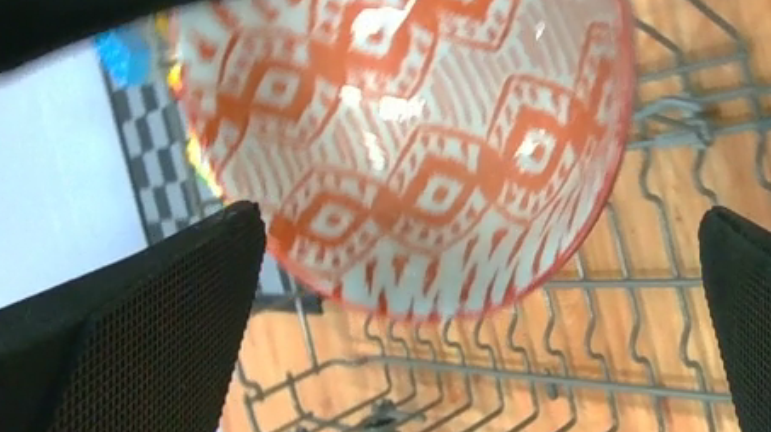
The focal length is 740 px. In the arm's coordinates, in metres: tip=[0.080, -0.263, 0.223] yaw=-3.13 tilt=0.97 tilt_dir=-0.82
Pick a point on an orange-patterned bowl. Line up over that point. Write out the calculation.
Orange-patterned bowl: pixel (405, 89)
Spot straight below the gripper: (552, 188)
Gap right in the image ≈ -0.054 m
Gap up in the image ≈ 0.016 m
Image right, in the arm's axes = (cos(yaw), sin(yaw)) = (cos(-3.13), sin(-3.13)) = (-1.000, -0.012)
Image up, in the arm's axes = (-sin(yaw), cos(yaw)) = (0.012, -1.000)
Move = gap right × image right + gap up × image up = -0.054 × (-1.000, -0.012) + 0.016 × (0.012, -1.000) = (0.054, -0.015) m
Target = tip + move = (0.080, -0.263) + (0.054, -0.015) = (0.134, -0.278) m
Length of the move = √(0.054² + (-0.015)²) = 0.056 m
Lined up already (within 0.02 m)? 0.056 ≥ 0.02, so no
